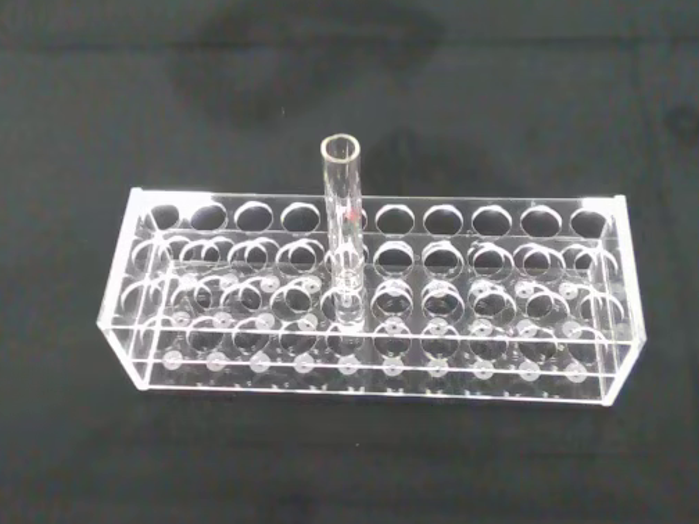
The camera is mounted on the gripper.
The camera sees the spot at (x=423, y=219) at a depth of 0.448 meters.
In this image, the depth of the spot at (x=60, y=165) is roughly 0.541 meters.
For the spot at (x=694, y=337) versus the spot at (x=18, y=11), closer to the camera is the spot at (x=694, y=337).
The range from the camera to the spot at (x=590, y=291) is 0.440 meters.
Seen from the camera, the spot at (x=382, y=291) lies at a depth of 0.430 meters.
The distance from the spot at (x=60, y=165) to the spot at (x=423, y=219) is 0.245 meters.
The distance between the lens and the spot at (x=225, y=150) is 0.542 meters.
